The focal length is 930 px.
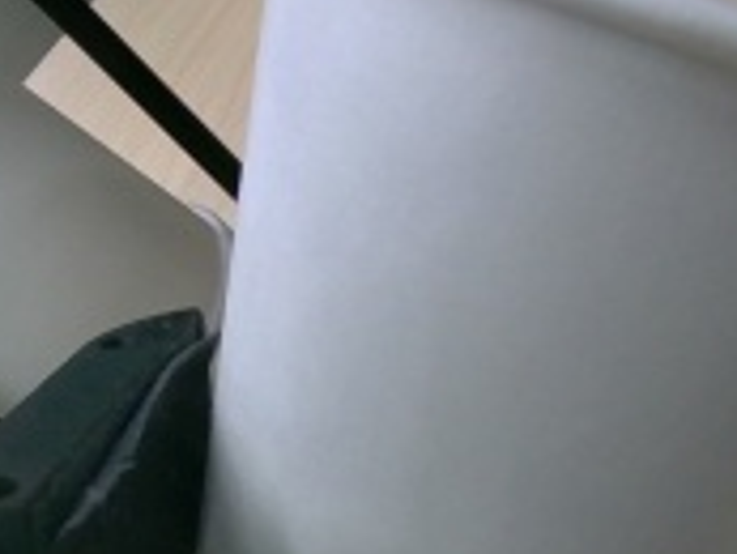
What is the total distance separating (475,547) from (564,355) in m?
0.02

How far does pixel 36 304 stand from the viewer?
168 millimetres

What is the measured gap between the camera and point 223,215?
0.34m

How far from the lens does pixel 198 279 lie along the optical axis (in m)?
0.19

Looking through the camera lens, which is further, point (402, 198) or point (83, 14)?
point (83, 14)

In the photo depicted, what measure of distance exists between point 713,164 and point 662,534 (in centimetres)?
2.5

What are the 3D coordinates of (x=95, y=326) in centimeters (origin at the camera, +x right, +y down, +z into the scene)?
(-4.9, 0.9, 17.4)

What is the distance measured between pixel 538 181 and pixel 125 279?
0.14 m

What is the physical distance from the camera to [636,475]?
5.5 cm

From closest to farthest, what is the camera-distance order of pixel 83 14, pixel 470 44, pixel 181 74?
pixel 470 44
pixel 83 14
pixel 181 74

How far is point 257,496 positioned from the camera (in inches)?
2.88

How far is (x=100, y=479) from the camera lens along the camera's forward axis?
7.3 centimetres

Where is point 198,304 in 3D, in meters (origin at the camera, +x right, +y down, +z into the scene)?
(-0.033, 0.006, 0.189)

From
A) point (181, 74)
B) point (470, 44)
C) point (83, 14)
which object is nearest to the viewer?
point (470, 44)

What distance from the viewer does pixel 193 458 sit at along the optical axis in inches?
3.43

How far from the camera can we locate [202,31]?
0.46 m

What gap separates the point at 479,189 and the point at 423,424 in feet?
0.05

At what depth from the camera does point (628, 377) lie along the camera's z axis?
0.05m

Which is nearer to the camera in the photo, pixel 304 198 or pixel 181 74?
pixel 304 198

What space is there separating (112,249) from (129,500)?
0.11 meters

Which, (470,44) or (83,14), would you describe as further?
(83,14)

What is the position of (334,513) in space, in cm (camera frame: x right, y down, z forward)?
(-0.2, 1.7, 6.6)
